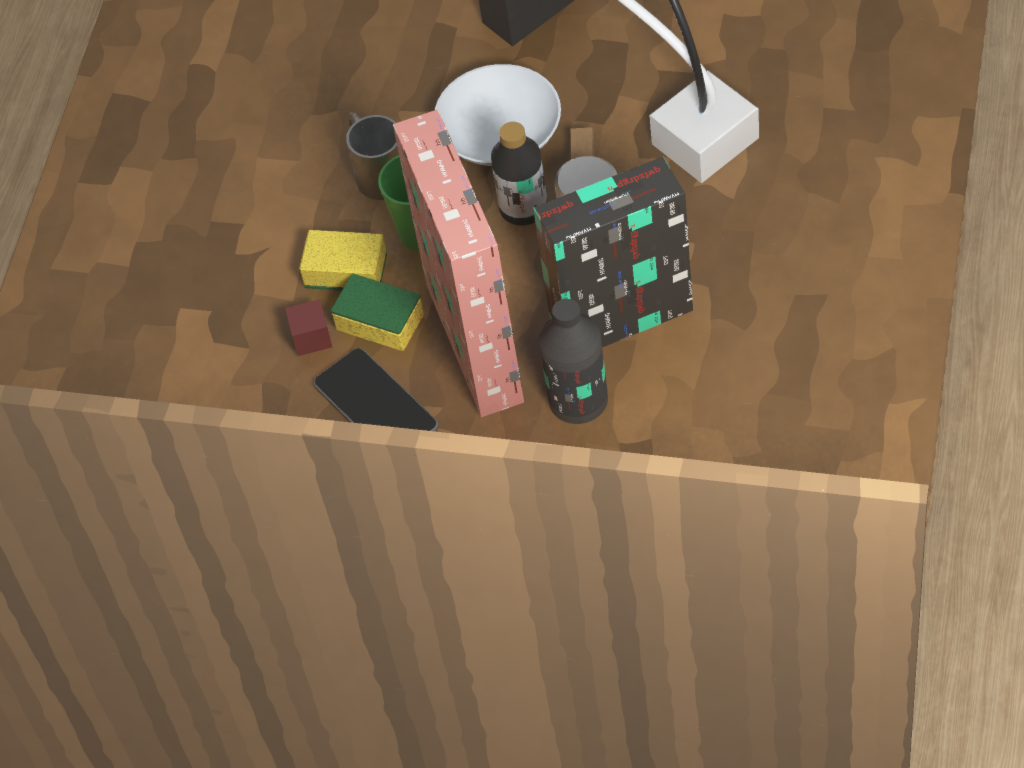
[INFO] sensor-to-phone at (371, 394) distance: 3.04 m
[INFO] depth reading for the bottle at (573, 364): 2.90 m
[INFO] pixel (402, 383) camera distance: 3.06 m
